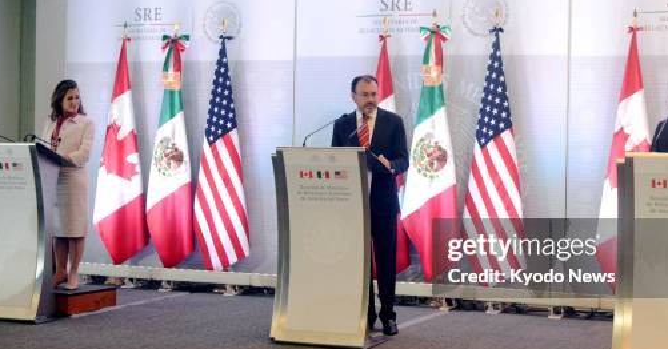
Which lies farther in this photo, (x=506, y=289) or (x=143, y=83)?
(x=143, y=83)

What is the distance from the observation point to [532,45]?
6744 millimetres

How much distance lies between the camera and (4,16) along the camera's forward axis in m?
9.26

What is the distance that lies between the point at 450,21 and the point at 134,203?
3002 mm

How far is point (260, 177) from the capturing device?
24.8 ft

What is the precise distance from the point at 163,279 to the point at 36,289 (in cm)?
202

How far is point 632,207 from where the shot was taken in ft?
14.5

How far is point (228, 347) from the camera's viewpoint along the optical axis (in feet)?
16.7

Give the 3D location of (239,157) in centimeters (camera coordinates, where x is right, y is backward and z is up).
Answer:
(-76, -750, 13)

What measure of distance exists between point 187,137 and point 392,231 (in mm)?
2858

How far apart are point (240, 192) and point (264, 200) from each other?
0.67 feet

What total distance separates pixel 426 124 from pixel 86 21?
3237 millimetres

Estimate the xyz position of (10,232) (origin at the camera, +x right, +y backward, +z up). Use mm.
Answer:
(-1994, -5781, -358)

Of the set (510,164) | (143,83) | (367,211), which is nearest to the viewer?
(367,211)

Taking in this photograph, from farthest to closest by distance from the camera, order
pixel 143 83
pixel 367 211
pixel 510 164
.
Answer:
pixel 143 83 → pixel 510 164 → pixel 367 211

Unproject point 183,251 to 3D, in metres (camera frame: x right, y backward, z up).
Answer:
(-1.24, -7.68, -0.63)

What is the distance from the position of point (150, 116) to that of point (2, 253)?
238 centimetres

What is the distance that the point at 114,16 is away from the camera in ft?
26.4

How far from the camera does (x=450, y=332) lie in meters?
5.76

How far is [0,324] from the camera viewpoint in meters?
5.65

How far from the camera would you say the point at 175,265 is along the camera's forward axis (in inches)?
304

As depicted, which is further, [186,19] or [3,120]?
[3,120]

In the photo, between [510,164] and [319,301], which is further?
[510,164]
